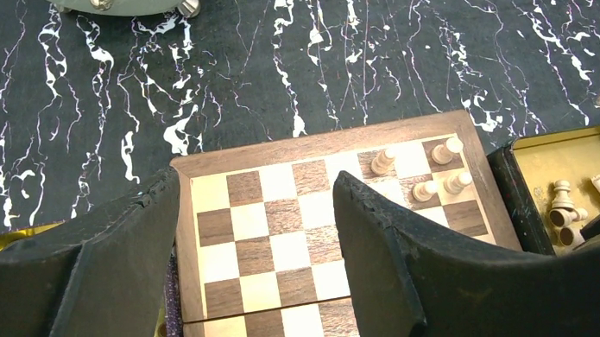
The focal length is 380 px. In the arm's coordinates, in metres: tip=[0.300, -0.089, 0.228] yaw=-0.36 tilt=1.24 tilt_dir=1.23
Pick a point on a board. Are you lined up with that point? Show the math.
Board: at (258, 252)
Spot straight below the gripper: (268, 229)
Offset right in the picture ≈ -0.009 m
Offset up in the picture ≈ -0.019 m
Picture right, in the arm's axes = (cos(yaw), sin(yaw)) = (cos(-0.36), sin(-0.36)) = (0.936, -0.352)
Picture up, in the arm's axes = (-sin(yaw), cos(yaw)) = (0.352, 0.936)
Move = offset right × picture right + offset up × picture up = -0.009 × (0.936, -0.352) + (-0.019) × (0.352, 0.936) = (-0.015, -0.015) m
Target = tip + move = (0.300, -0.089) + (-0.015, -0.015) = (0.285, -0.104) m
Length of the move = √((-0.015)² + (-0.015)²) = 0.021 m
Lined up (within 0.02 m)? 0.021 ≥ 0.02, so no
